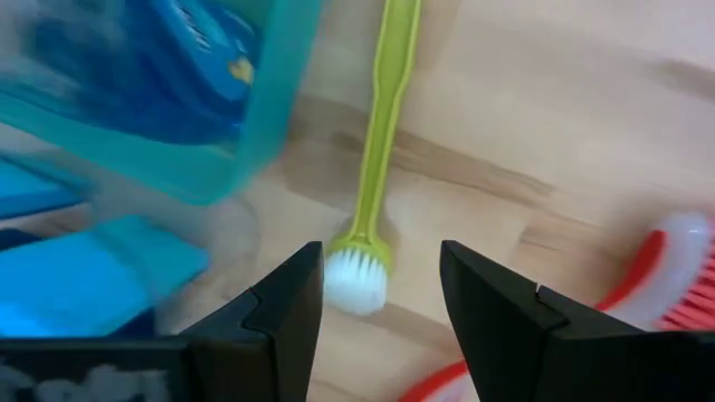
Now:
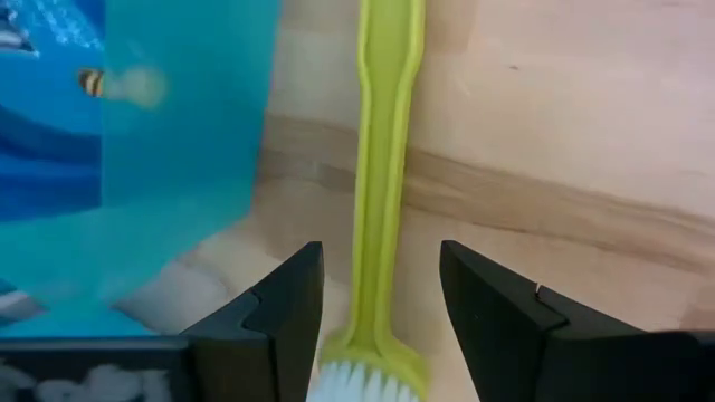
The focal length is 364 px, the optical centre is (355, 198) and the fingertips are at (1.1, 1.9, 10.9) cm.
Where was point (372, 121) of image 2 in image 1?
[379, 109]
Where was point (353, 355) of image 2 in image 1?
[353, 244]
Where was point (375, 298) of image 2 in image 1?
[370, 214]
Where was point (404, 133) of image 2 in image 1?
[396, 121]
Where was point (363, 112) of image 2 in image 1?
[373, 106]
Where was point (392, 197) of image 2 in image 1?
[385, 159]
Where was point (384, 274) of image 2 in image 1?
[379, 199]
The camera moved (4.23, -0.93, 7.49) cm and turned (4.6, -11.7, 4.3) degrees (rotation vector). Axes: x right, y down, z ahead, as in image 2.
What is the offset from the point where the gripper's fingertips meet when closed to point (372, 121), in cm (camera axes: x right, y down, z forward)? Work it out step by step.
Same point in image 1: (379, 109)
Lens distortion: small
With the camera's turn undone = (379, 109) rotated by (-4.6, 11.7, -4.3) degrees = (449, 133)
Shift in x = 449 - 372 = 77 px
Pixels from centre = 449 - 355 = 94 px
Depth = (focal length * move right - pixels from centre * move ahead) / shift = (364 * 4.23 - 94 * 7.49) / 77 = (1539.72 - 704.06) / 77 = 835.66 / 77 = 10.9 cm
Right of the camera = (x - centre x) * depth / focal length = (372 - 355) * 10.9 / 364 = 0.5 cm
Down from the camera = (y - centre y) * depth / focal length = (121 - 198) * 10.9 / 364 = -2.3 cm
From the fingertips = (right, down, depth) - fingertips = (0.5, -2.3, 10.9) - (1.1, 1.9, 10.9) = (-0.6, -4.2, 0.0) cm
Between the fingers? no
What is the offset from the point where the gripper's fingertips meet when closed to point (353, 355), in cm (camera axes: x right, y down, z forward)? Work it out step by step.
Same point in image 1: (353, 244)
Lens distortion: small
With the camera's turn undone = (353, 244) rotated by (-4.6, 11.7, -4.3) degrees = (434, 273)
Shift in y = 273 - 355 = -82 px
Pixels from centre = 273 - 198 = 75 px
Depth = (focal length * move down - pixels from centre * move ahead) / shift = (364 * (-0.93) - 75 * 7.49) / (-82) = (-338.52 - 561.75) / (-82) = -900.27 / (-82) = 11.0 cm
Right of the camera = (x - centre x) * depth / focal length = (353 - 355) * 11.0 / 364 = -0.1 cm
Down from the camera = (y - centre y) * depth / focal length = (355 - 198) * 11.0 / 364 = 4.7 cm
From the fingertips = (right, down, depth) - fingertips = (-0.1, 4.7, 11.0) - (1.1, 1.9, 10.9) = (-1.2, 2.8, 0.1) cm
Between the fingers? no
